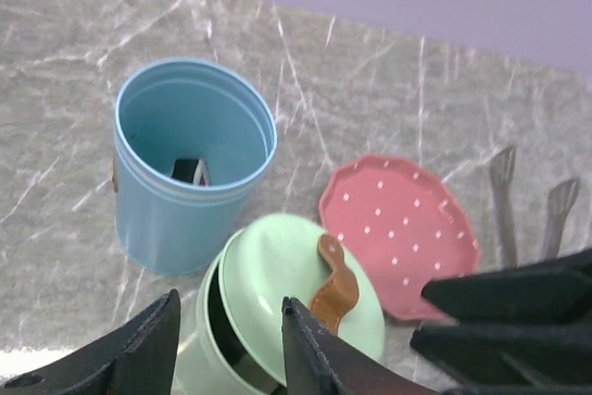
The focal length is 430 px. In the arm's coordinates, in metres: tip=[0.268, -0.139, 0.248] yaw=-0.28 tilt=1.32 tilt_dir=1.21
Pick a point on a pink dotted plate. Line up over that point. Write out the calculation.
Pink dotted plate: at (402, 235)
Where the gripper would land: (153, 387)
Gap right in the picture ≈ 0.253 m
Gap up in the picture ≈ 0.174 m
Picture right, in the arm's axes = (cos(yaw), sin(yaw)) = (cos(-0.28), sin(-0.28)) = (0.961, -0.276)
Picture up, in the arm's axes = (-sin(yaw), cos(yaw)) = (0.276, 0.961)
Move = gap right * picture right + gap up * picture up = 0.253 * (0.961, -0.276) + 0.174 * (0.276, 0.961) = (0.291, 0.097) m
New position = tip + move = (0.268, -0.139) + (0.291, 0.097) = (0.559, -0.042) m
Distance to move = sqrt(0.291^2 + 0.097^2) = 0.307 m
Lined up to begin with (within 0.02 m)? 0.307 >= 0.02, so no
